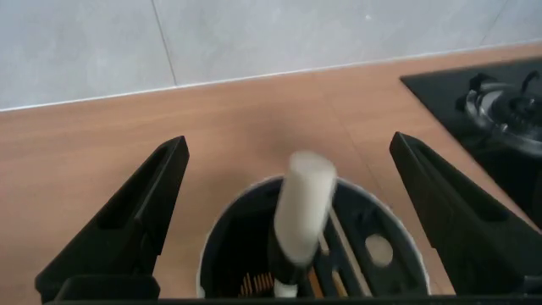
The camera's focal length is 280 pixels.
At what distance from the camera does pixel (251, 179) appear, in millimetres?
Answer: about 464 mm
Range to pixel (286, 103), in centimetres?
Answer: about 58.1 cm
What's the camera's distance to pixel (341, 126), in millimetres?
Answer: about 532 mm
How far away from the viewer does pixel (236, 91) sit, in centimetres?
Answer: about 60.6 cm
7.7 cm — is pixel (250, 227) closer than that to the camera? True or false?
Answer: false
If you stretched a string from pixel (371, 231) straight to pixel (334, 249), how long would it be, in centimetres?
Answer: about 3.0 cm
